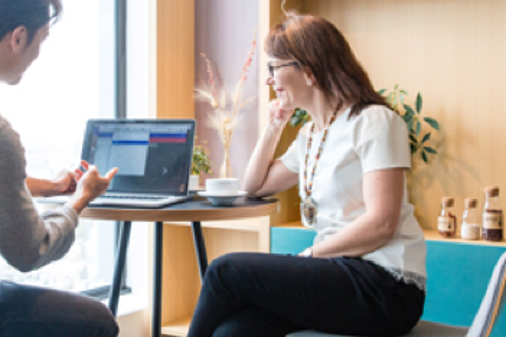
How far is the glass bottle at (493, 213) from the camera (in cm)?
212.7
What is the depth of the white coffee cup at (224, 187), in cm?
194.5
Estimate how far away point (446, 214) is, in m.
2.221
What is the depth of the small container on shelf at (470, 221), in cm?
217.3
